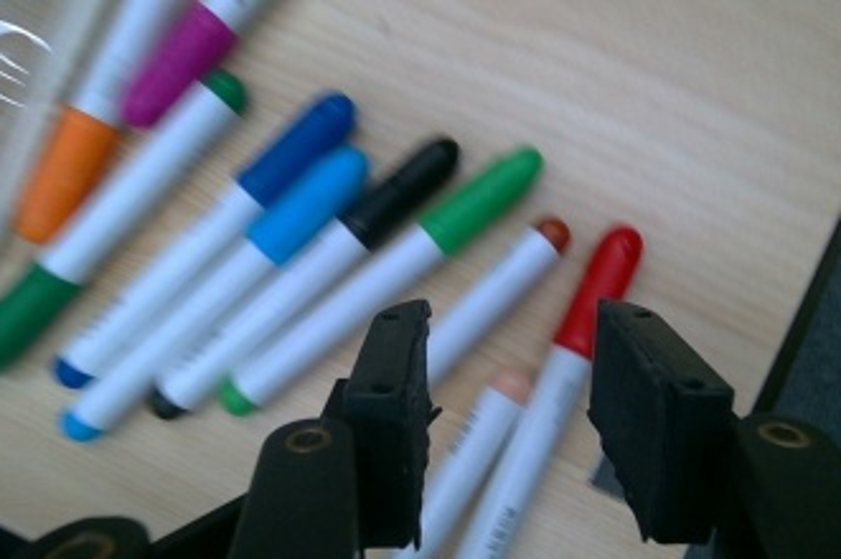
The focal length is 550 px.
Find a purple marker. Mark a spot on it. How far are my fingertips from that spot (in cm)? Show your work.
Where the fingertips would meet: pixel (507, 337), depth: about 11.2 cm
Purple marker: pixel (204, 34), depth: about 18.8 cm
Ahead = object depth - fingertip depth = 18.8 - 11.2 = 7.6 cm
Right of the fingertips: about -9.8 cm
Down from the fingertips: about -9.9 cm
Straight-line distance = sqrt(ahead^2 + right^2 + down^2) = sqrt(7.6^2 + (-9.8)^2 + (-9.9)^2) = 15.9 cm
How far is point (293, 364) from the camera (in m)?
0.183
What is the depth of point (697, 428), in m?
0.071
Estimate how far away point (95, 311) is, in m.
0.196
